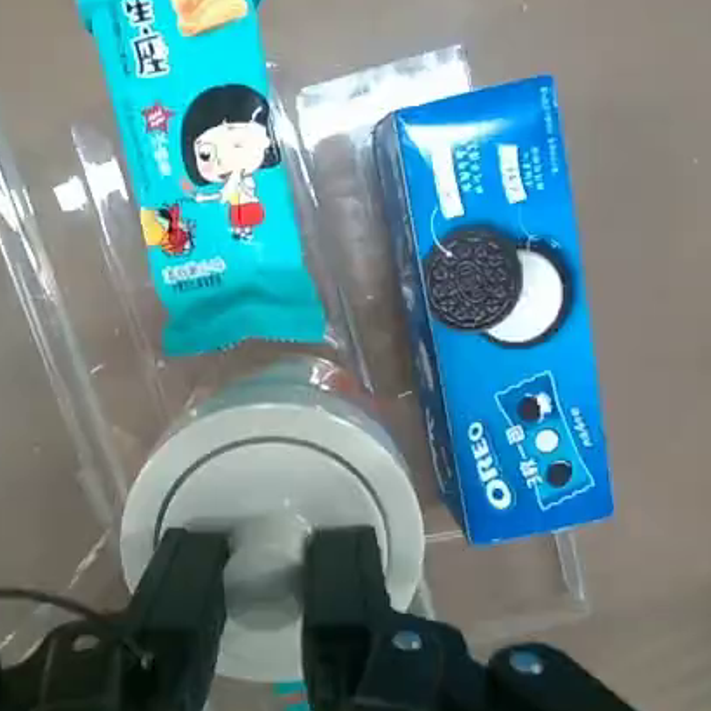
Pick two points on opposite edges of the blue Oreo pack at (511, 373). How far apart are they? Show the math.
Actual span ≈ 17.2 cm
Edges: (460, 96), (541, 530)
Span in pixels = √((541 - 460)² + (530 - 96)²) = 441 px
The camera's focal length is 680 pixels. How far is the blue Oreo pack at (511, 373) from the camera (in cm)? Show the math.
Depth = focal length · actual span / span in pixels = 680 · 17.2 / 441 = 26.5 cm
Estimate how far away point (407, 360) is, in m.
0.345
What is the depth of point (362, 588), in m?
0.128
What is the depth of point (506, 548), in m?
0.367
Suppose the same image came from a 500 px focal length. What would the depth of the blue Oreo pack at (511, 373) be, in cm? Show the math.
Depth = focal length · actual span / span in pixels = 500 · 17.2 / 441 = 19.5 cm
